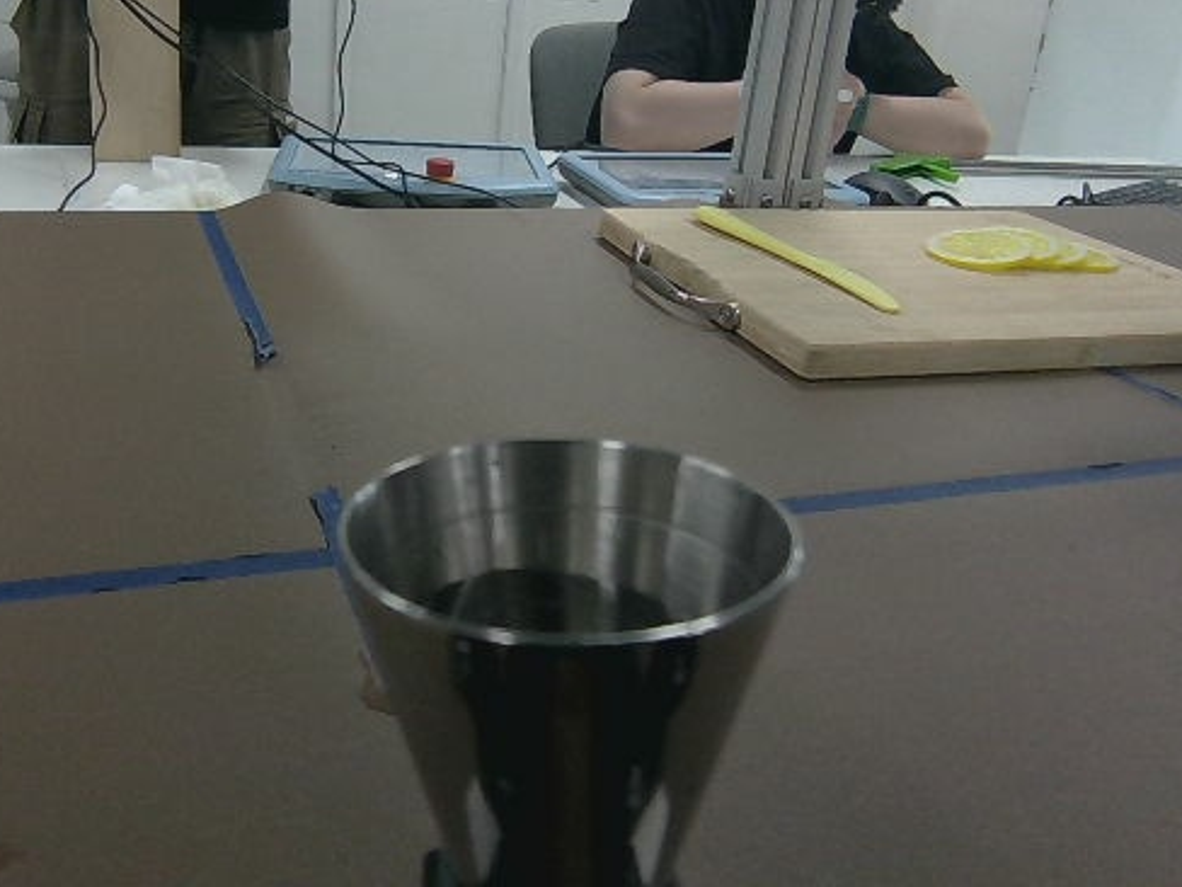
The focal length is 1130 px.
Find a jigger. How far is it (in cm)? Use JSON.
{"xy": [567, 602], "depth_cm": 21.4}
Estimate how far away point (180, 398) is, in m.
0.440
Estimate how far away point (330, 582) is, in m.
0.329
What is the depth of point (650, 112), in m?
1.468
